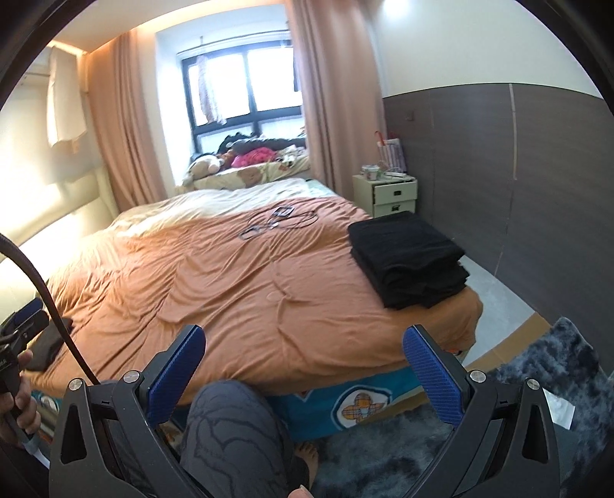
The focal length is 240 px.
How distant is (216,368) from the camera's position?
39.5 cm

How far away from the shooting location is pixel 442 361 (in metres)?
0.091

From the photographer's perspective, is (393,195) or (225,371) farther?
(393,195)

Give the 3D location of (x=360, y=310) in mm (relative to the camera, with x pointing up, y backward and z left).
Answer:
(-98, -485, -112)

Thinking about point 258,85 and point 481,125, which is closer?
point 481,125

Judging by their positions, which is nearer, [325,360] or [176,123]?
[325,360]

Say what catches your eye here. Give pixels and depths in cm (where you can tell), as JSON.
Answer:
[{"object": "pale green bedside cabinet", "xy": [390, 195], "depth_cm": 169.2}, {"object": "shaggy dark grey rug", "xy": [554, 359]}]

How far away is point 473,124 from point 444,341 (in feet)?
4.256

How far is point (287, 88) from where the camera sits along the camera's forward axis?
2.105m

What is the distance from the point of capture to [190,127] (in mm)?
2026

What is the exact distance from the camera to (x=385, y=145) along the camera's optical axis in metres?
1.749

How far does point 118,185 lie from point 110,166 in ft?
0.622

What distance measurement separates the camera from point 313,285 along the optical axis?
57.9 centimetres

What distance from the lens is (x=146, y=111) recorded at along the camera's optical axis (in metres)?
1.313

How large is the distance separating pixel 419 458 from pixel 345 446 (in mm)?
230

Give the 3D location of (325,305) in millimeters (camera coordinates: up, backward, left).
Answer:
(-91, -508, -43)

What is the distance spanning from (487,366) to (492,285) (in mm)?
636

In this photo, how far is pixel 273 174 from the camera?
6.360 ft
